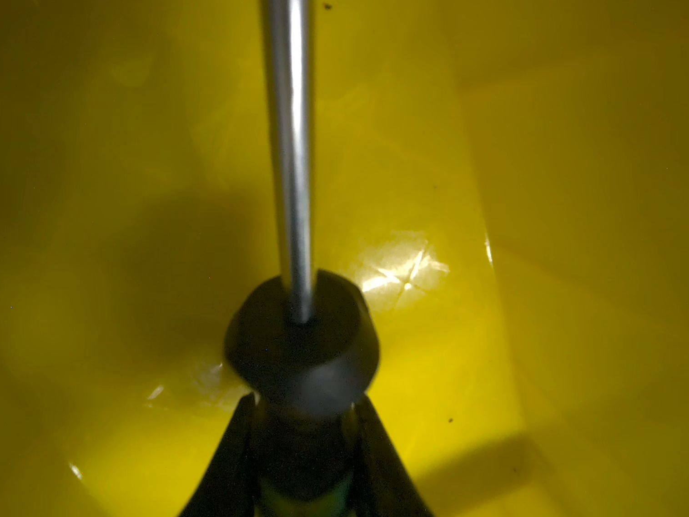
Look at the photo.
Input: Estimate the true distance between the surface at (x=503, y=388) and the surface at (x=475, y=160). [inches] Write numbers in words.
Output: Three inches
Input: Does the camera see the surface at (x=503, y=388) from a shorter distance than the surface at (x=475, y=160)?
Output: No
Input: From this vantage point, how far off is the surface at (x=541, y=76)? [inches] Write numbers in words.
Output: Three inches
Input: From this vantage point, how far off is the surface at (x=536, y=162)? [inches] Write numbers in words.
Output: Three inches
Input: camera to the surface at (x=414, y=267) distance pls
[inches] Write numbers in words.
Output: Four inches
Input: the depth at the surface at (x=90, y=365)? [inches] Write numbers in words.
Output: Four inches
